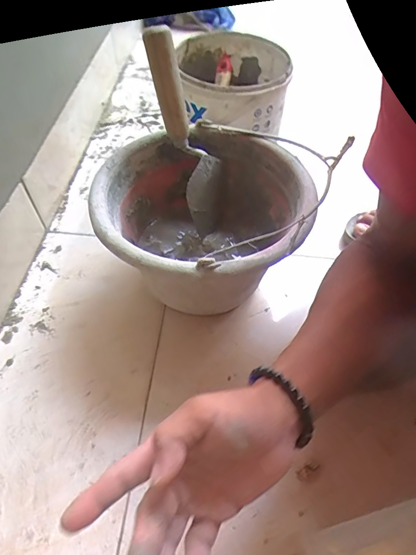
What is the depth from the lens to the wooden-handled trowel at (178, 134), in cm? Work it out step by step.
Opposite edges: (154, 26), (213, 230)
Real size parallel to the image plane ≈ 27.1 cm
Size in the image = sqrt((213 - 154)^2 + (230 - 26)^2) = 212 px
Focal length ≈ 390 px
Distance = focal length * real size / size in the image = 390 * 27.1 / 212 = 49.9 cm
